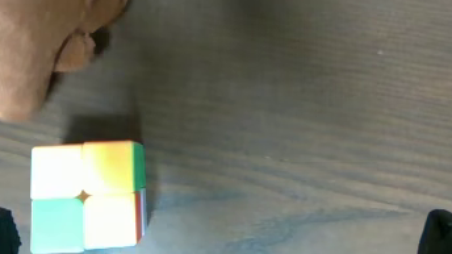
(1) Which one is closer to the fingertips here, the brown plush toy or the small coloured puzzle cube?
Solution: The small coloured puzzle cube is nearer.
